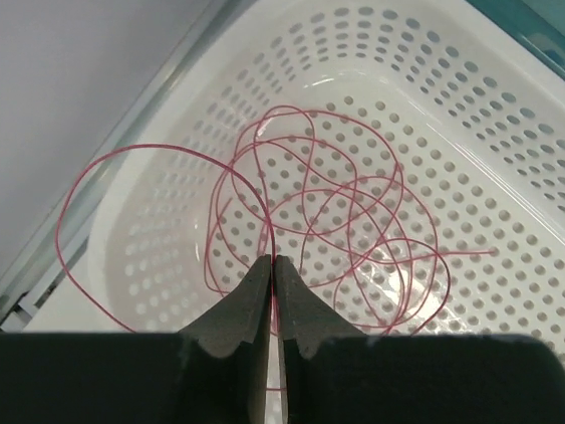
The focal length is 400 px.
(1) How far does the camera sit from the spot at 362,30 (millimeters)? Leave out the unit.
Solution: 214
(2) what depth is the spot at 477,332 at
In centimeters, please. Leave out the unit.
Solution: 26.8
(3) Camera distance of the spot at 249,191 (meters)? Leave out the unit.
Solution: 0.274
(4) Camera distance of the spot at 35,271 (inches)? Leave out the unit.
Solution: 13.7
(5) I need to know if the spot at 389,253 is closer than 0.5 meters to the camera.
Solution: Yes
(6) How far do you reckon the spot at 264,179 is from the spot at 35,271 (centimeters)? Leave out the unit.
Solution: 23.7
